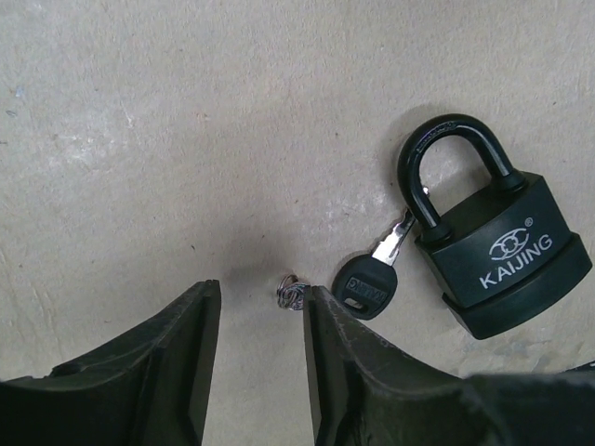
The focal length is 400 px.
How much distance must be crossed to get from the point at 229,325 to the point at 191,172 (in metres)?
0.07

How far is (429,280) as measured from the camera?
184 mm

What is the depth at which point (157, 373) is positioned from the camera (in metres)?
0.07

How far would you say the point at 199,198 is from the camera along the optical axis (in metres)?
0.15

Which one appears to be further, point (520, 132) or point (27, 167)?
point (520, 132)

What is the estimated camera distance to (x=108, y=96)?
13.9 cm

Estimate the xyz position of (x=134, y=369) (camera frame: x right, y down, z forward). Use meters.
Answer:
(-0.029, 0.026, 0.069)

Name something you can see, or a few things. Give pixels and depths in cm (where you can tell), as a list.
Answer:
- small key ring (290,294)
- black-headed key (368,280): 17.2 cm

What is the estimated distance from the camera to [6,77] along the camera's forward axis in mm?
131

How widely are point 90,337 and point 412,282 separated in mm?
143

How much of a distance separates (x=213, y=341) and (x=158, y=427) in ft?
0.20

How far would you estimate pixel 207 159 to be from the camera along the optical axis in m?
0.15

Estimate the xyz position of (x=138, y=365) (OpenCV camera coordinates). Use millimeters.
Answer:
(-30, 26, 72)

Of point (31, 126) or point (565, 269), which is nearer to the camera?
point (31, 126)

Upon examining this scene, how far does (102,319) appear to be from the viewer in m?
0.16

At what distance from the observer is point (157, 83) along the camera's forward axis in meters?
0.14

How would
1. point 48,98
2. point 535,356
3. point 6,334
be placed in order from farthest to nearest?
point 535,356 > point 6,334 > point 48,98

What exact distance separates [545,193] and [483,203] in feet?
0.07
